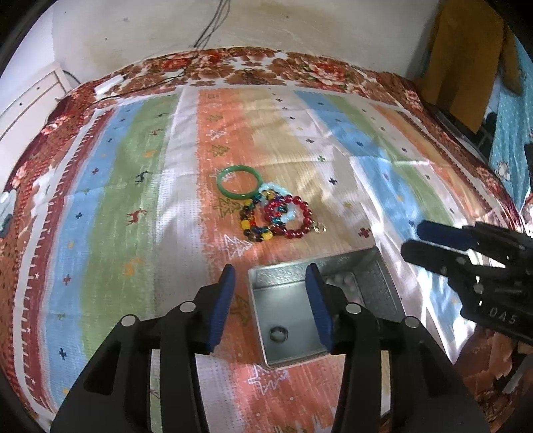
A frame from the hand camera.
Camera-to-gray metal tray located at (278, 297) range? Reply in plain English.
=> The gray metal tray located at (278, 297) appears at a camera distance of 8.8 in.
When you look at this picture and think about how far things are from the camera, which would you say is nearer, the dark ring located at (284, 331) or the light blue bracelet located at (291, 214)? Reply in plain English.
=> Checking the dark ring located at (284, 331) against the light blue bracelet located at (291, 214), the one with less depth is the dark ring.
